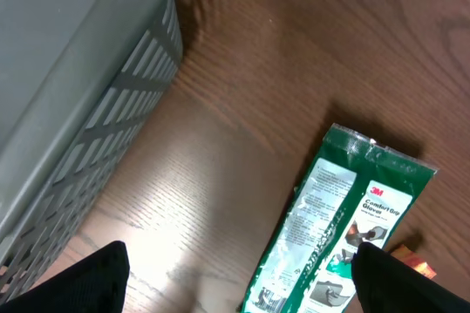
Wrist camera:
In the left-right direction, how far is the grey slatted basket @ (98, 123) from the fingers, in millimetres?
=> Roughly 88 millimetres left for the grey slatted basket @ (98, 123).
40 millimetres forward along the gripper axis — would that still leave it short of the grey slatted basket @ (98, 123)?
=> Yes
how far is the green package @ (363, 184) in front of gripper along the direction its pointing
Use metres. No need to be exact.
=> 0.22 metres ahead.
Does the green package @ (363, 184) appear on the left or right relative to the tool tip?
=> Hmm, right.
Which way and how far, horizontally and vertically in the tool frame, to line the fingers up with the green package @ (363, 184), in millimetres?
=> The sideways and vertical offset from the gripper's axis to the green package @ (363, 184) is 151 millimetres right and 108 millimetres down.
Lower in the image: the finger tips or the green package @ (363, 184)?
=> The finger tips are lower in the image.
